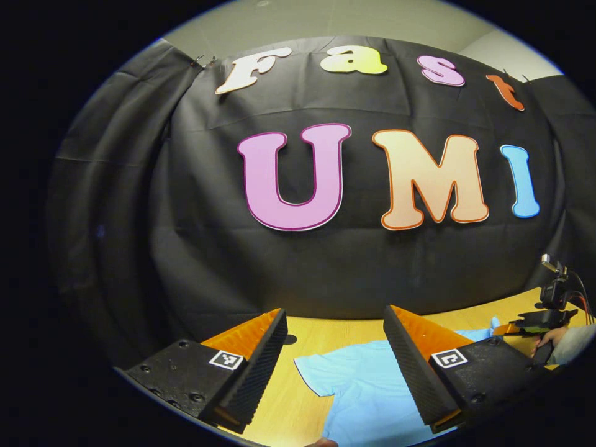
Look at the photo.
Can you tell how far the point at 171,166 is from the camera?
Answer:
Roughly 56.3cm.
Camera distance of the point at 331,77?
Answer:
Roughly 43.4cm.
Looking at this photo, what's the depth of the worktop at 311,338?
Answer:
Roughly 42.8cm.
